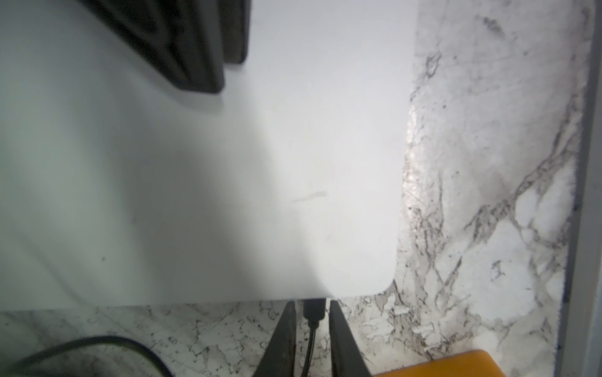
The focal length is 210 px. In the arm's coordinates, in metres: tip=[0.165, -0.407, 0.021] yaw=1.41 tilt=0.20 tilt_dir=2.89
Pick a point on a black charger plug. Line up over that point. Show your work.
Black charger plug: at (314, 310)
Spot straight below the gripper: (307, 310)
Offset right in the image: about 0.003 m
Offset up in the image: about 0.000 m
Image right, in the arm's axes = (cos(yaw), sin(yaw)) = (cos(1.41), sin(1.41)) = (0.160, 0.987)
Image up, in the arm's axes = (-sin(yaw), cos(yaw)) = (-0.987, 0.160)
Move = offset right * image right + offset up * image up = 0.003 * (0.160, 0.987) + 0.000 * (-0.987, 0.160) = (0.000, 0.003) m
New position = tip + move = (0.165, -0.407) + (0.000, 0.003) = (0.165, -0.404) m
Distance to move = sqrt(0.000^2 + 0.003^2) = 0.003 m
Already lined up (within 0.02 m)? 0.003 < 0.02, so yes
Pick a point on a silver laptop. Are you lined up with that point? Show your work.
Silver laptop: at (194, 196)
Spot straight below the gripper: (307, 310)
Offset right in the image: about -0.040 m
Offset up in the image: about 0.053 m
Image right, in the arm's axes = (cos(yaw), sin(yaw)) = (cos(1.41), sin(1.41)) = (0.160, 0.987)
Image up, in the arm's axes = (-sin(yaw), cos(yaw)) = (-0.987, 0.160)
Move = offset right * image right + offset up * image up = -0.040 * (0.160, 0.987) + 0.053 * (-0.987, 0.160) = (-0.059, -0.031) m
New position = tip + move = (0.165, -0.407) + (-0.059, -0.031) = (0.106, -0.438) m
Distance to move = sqrt((-0.059)^2 + (-0.031)^2) = 0.067 m
Lined up (within 0.02 m)? 0.067 >= 0.02, so no
